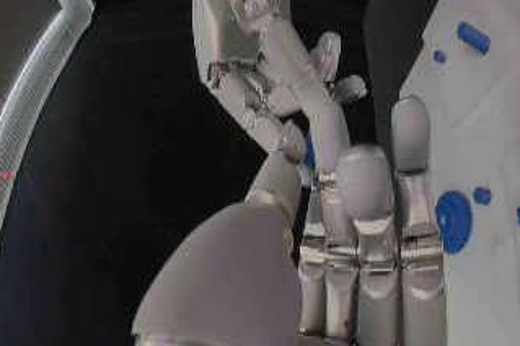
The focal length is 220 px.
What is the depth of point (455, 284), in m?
0.199
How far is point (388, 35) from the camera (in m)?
0.427
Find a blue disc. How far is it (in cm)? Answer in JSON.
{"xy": [453, 214], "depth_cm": 19.6}
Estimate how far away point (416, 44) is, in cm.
30.8
